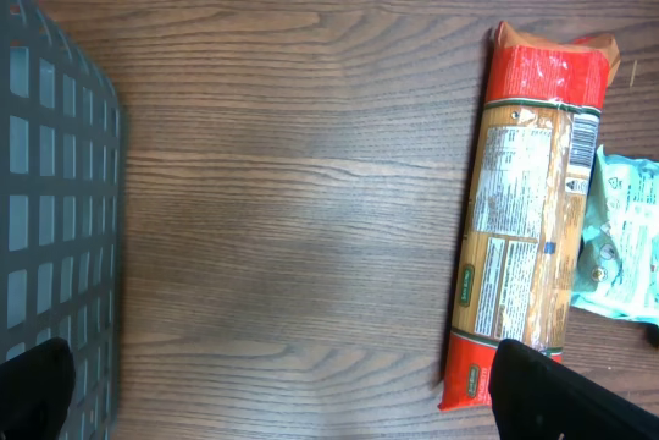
Prompt: what's the in-plane offset to the white barcode label at [586, 121] from the tool tip's line
A) left by 229 millimeters, up by 11 millimeters
B) right by 229 millimeters, up by 11 millimeters
Response: B) right by 229 millimeters, up by 11 millimeters

Prompt: Could you tell me how far to the left or right the teal packet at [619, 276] is from the fingers?
A) right by 257 millimeters
B) left by 257 millimeters
Response: A) right by 257 millimeters

